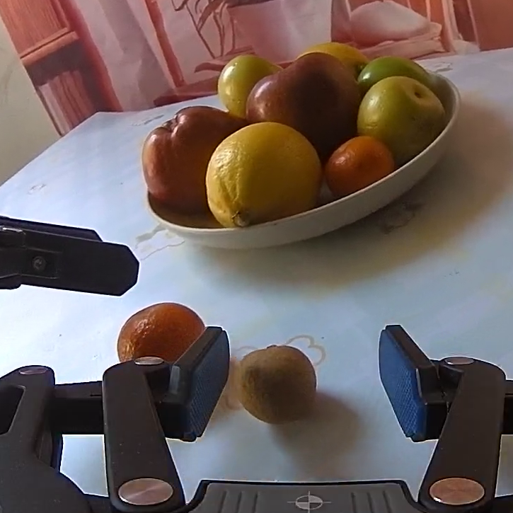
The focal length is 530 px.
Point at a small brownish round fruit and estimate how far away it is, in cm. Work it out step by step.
Position in the image: (277, 378)
Edge pixels: (240, 387), (315, 382)
Size in the image = sqrt((315 - 240)^2 + (387 - 382)^2) = 75 px
Actual size: about 2.4 cm
Distance from the camera = focal length * actual size / size in the image = 530 * 2.4 / 75 = 17.0 cm
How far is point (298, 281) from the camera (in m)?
0.239
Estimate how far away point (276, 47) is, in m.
0.628
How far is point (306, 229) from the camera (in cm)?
24.0
